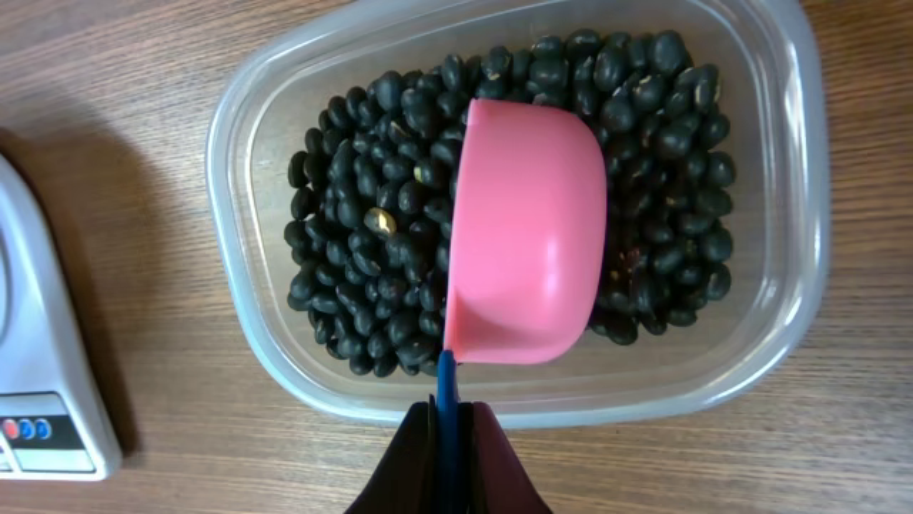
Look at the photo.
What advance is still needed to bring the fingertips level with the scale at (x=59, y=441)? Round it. 5 inches in the pointing direction.
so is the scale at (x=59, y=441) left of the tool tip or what yep
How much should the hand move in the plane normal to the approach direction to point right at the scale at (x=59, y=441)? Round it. It's 9 inches left and 5 inches down.
